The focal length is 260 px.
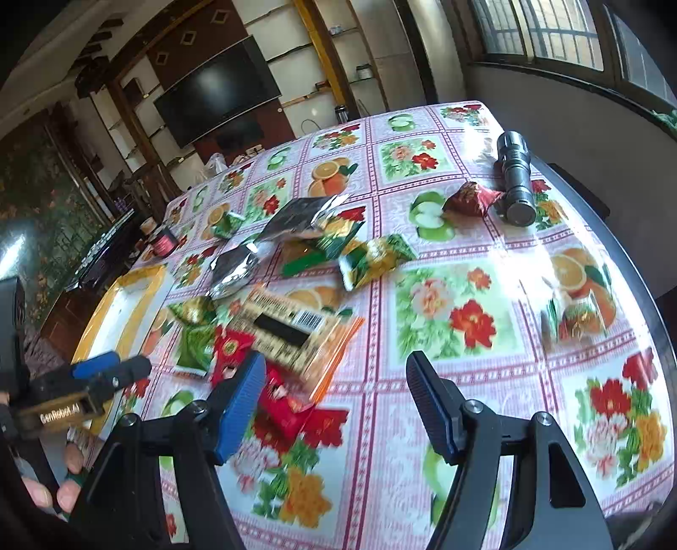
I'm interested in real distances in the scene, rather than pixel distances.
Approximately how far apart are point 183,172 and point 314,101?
5.452 feet

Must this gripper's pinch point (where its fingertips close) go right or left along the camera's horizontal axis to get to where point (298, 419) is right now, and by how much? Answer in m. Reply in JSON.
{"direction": "left", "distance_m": 0.025}

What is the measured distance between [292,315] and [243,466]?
0.417 ft

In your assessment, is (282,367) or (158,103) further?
(158,103)

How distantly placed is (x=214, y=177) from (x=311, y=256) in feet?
1.589

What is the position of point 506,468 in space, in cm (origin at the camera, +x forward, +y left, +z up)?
(9.6, -9.7, -10.3)

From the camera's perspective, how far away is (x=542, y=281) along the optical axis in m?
0.165

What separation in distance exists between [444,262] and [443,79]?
1.884m

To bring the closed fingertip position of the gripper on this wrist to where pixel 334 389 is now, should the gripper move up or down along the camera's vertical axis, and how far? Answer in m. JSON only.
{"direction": "down", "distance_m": 0.036}

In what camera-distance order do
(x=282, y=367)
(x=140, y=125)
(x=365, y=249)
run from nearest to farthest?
1. (x=282, y=367)
2. (x=365, y=249)
3. (x=140, y=125)

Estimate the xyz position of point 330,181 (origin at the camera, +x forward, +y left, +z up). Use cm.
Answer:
(35.7, 0.8, 15.2)

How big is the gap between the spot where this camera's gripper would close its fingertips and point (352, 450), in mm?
68

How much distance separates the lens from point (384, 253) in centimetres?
21.8

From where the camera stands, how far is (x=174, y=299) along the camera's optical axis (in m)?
0.337

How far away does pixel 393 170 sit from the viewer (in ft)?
1.046

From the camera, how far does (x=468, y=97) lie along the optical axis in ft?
4.425

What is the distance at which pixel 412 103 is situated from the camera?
1647 millimetres

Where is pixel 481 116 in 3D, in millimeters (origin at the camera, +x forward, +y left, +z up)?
(325, -251, 291)

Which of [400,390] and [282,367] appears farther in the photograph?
[282,367]

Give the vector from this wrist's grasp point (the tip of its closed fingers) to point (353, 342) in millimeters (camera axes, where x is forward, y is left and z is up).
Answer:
(66, -12, -6)

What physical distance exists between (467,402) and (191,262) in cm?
44.0

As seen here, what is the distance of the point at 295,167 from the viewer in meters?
0.411

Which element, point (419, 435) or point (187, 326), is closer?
point (419, 435)

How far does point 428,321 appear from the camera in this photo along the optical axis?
18.4 cm

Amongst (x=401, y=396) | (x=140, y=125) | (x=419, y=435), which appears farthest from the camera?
(x=140, y=125)

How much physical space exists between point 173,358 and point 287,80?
2354 millimetres

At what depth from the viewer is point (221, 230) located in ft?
1.219
